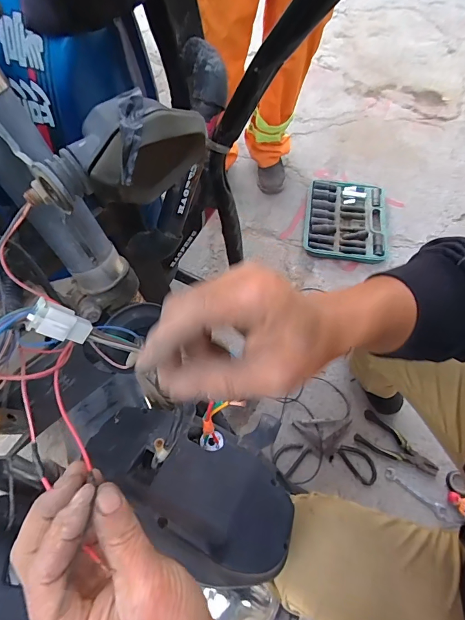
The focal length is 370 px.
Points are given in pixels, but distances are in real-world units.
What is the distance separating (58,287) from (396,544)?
1.431 ft

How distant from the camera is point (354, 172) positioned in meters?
1.32

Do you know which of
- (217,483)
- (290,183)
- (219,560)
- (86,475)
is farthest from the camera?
(290,183)

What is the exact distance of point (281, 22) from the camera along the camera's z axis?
34.2 cm

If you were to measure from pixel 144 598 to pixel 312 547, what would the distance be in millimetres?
226

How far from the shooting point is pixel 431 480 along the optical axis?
2.742ft

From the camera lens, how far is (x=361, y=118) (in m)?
1.47

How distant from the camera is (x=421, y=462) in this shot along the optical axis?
0.85 metres

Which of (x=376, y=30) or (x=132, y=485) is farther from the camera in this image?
(x=376, y=30)

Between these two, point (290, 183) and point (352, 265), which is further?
point (290, 183)

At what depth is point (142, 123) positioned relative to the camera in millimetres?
216

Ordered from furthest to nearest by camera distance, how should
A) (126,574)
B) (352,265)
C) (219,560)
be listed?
(352,265) → (219,560) → (126,574)

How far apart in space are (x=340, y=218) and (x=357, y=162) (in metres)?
0.29

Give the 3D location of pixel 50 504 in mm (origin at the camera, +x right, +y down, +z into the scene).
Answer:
(-108, 115, 221)

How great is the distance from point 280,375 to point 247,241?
1.00 m

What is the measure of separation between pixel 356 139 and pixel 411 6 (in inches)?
39.45

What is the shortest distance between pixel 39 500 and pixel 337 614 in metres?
0.32

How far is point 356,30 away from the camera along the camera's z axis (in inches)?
66.65

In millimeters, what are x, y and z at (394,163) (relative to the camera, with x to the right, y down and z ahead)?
(579, -522, 1332)

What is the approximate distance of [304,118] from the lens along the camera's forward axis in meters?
1.46

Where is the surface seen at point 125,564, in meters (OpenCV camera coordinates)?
(-0.059, 0.141, 0.207)

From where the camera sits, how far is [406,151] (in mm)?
1364

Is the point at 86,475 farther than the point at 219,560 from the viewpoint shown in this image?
No
